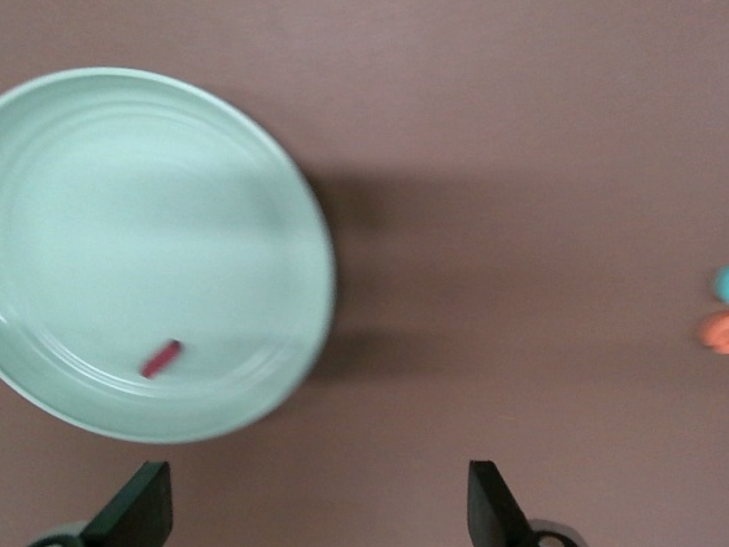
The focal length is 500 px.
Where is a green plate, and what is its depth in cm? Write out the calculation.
Position in the image: (119, 217)
Edges: (134, 70), (134, 440)
Size in the image = 440 − 70 = 370 px
Physical size ≈ 19.5 cm
Depth = focal length × physical size ÷ size in the image = 500 × 19.5 ÷ 370 = 26.4 cm
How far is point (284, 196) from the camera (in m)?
0.252
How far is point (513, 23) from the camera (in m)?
0.239
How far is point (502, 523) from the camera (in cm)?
11.5
